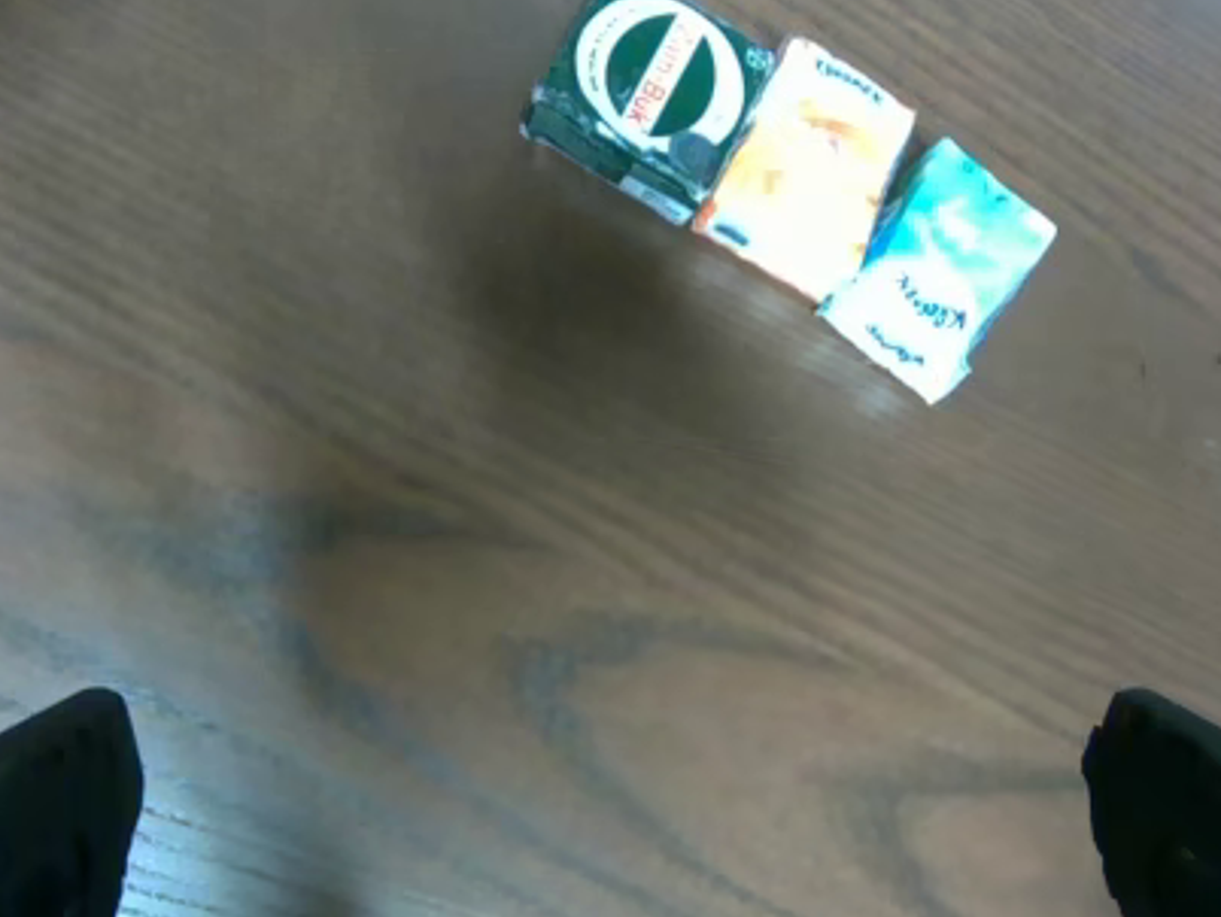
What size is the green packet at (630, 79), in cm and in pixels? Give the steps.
Actual span ~ 6.0 cm
Edges: (565, 41), (733, 140)
Span in the image = sqrt((733 - 565)**2 + (140 - 41)**2) = 195 px
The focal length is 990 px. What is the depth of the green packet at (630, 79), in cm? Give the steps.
Distance from the camera = focal length * actual span / span in the image = 990 * 6.0 / 195 = 30.5 cm
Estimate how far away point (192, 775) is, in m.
0.247
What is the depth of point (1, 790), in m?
0.077
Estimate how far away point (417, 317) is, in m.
0.293
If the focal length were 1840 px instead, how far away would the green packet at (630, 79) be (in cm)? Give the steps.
Distance from the camera = focal length * actual span / span in the image = 1840 * 6.0 / 195 = 56.6 cm
